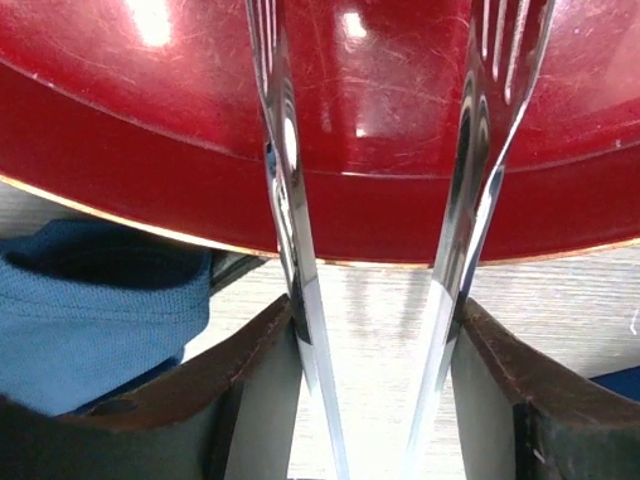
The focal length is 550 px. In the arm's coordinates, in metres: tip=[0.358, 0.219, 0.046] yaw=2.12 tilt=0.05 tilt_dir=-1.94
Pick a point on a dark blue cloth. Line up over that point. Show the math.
Dark blue cloth: pixel (37, 318)
Spot straight below the gripper: (377, 218)
Offset right in the picture: about -0.104 m
Offset up in the picture: about -0.017 m
Picture right, in the arm's axes = (cos(yaw), sin(yaw)) = (cos(2.12), sin(2.12)) = (-0.522, 0.853)
Picture up, in the arm's axes = (-sin(yaw), cos(yaw)) = (-0.853, -0.522)
Move = offset right * picture right + offset up * picture up = -0.104 * (-0.522, 0.853) + (-0.017) * (-0.853, -0.522) = (0.069, -0.080) m
Goal = tip + move = (0.358, 0.219) + (0.069, -0.080) = (0.427, 0.139) m
Length of the move = sqrt(0.069^2 + (-0.080)^2) = 0.106 m
Lined up before the move (within 0.02 m)? 0.106 >= 0.02, so no
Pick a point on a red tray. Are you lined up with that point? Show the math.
Red tray: pixel (56, 54)
Spot straight below the gripper: (377, 218)
Offset right in the picture: about -0.074 m
Offset up in the picture: about 0.058 m
Picture right, in the arm's axes = (cos(yaw), sin(yaw)) = (cos(2.12), sin(2.12)) = (-0.522, 0.853)
Picture up, in the arm's axes = (-sin(yaw), cos(yaw)) = (-0.853, -0.522)
Move = offset right * picture right + offset up * picture up = -0.074 * (-0.522, 0.853) + 0.058 * (-0.853, -0.522) = (-0.011, -0.093) m
Goal = tip + move = (0.358, 0.219) + (-0.011, -0.093) = (0.347, 0.126) m
Length of the move = sqrt((-0.011)^2 + (-0.093)^2) = 0.094 m
Lined up (within 0.02 m)? 0.094 >= 0.02, so no
